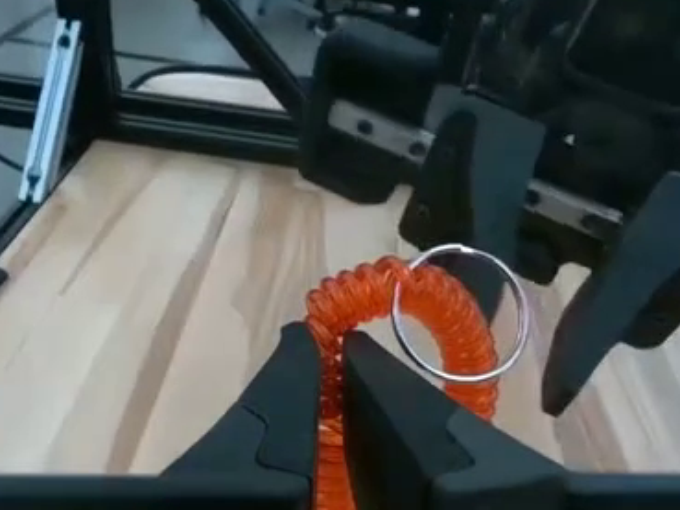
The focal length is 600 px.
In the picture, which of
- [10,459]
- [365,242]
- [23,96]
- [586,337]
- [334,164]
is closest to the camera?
[586,337]

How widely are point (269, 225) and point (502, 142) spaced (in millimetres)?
298

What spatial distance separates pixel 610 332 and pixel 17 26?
3.356 meters

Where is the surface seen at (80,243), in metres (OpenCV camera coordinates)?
(-0.186, -0.008, 0.410)

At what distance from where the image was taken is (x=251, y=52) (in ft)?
1.566

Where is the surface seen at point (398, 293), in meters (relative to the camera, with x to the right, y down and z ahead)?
(0.011, 0.008, 0.119)

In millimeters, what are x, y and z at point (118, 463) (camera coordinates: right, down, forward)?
(-110, 103, 286)

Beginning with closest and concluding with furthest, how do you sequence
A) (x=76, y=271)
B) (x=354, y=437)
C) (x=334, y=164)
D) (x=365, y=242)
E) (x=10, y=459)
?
(x=354, y=437) → (x=334, y=164) → (x=10, y=459) → (x=76, y=271) → (x=365, y=242)

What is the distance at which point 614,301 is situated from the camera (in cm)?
16.7

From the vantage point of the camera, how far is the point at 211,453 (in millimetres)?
61

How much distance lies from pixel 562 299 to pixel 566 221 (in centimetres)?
26.8

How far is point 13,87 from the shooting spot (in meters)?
0.538

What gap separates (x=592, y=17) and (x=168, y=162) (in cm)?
40.1

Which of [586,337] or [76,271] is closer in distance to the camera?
[586,337]

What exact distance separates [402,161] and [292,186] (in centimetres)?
31.1

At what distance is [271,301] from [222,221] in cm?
9.6

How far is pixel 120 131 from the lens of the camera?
52.5 cm

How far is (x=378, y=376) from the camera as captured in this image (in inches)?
3.36

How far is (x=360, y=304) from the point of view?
115mm

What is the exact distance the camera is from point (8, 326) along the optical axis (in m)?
0.340

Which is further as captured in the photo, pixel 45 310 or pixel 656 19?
pixel 45 310

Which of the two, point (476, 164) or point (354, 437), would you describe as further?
point (476, 164)

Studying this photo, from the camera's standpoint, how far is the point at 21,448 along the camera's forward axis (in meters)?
0.282
